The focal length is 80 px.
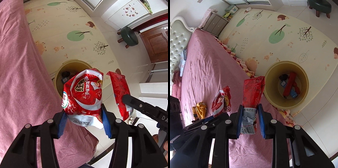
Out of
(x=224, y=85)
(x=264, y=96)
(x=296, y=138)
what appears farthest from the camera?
(x=264, y=96)

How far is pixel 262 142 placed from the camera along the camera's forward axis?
0.717ft

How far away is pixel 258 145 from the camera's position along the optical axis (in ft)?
0.687

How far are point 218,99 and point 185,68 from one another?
149.6 cm

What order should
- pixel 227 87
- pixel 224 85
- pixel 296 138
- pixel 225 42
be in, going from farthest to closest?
pixel 225 42, pixel 224 85, pixel 227 87, pixel 296 138

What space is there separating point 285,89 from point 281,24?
736 mm

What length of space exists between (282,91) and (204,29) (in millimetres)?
1661

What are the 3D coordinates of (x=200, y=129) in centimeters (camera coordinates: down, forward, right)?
(4.5, 5.6, -5.3)

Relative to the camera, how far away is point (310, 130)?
1.667ft

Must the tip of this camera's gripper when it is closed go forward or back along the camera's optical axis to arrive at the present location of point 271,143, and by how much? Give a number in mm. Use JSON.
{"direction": "forward", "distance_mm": 97}

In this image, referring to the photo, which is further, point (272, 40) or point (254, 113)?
point (272, 40)

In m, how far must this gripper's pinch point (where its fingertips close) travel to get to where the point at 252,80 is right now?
0.048

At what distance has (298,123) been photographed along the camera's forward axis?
1.906 feet

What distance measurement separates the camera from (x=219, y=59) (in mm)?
470

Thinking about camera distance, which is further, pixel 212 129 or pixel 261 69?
pixel 261 69

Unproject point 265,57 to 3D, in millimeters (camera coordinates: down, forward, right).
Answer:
(-276, 784, 118)

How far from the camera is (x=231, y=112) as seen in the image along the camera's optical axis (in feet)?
0.914

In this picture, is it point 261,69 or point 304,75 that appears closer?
point 304,75

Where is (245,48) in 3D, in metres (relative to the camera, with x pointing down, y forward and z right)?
(-0.442, 0.926, -0.104)

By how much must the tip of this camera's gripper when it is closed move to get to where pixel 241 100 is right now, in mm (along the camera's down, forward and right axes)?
(25, 183, -45)

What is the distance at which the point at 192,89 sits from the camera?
0.581 metres

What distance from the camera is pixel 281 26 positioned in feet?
2.263

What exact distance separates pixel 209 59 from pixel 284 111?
59.3 cm

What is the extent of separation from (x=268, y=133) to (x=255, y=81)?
3.40 inches

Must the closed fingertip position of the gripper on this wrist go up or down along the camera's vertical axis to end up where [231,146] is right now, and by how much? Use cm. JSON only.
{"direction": "down", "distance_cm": 23.5}

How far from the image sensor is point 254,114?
0.352ft

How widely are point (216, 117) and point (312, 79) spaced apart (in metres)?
0.721
